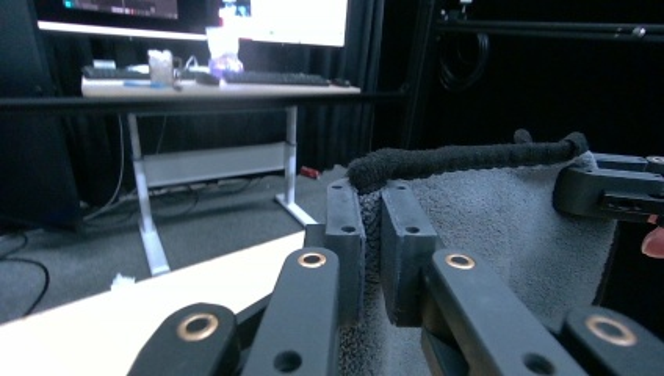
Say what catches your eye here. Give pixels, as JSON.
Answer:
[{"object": "fuzzy towel", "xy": [500, 227]}]

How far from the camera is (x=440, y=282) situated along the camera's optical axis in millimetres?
66

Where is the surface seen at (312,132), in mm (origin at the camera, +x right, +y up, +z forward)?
(-139, 388, 2355)

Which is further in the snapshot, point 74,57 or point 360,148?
point 360,148

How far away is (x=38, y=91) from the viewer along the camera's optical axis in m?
1.15

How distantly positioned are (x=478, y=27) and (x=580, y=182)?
1.26 m

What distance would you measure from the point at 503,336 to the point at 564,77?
1355 mm

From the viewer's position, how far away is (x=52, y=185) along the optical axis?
4.182ft

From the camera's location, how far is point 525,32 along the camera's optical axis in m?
1.07

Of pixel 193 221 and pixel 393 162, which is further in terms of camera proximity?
pixel 193 221

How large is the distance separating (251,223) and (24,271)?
0.91 metres

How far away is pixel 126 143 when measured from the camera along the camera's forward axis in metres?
1.71

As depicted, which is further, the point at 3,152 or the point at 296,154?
the point at 296,154

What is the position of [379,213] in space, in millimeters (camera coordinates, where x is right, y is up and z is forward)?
(14, -7, 101)

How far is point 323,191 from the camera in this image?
2.23 meters

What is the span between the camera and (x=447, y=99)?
4.876 ft

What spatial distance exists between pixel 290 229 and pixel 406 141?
729 millimetres

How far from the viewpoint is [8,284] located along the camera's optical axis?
1.25 m
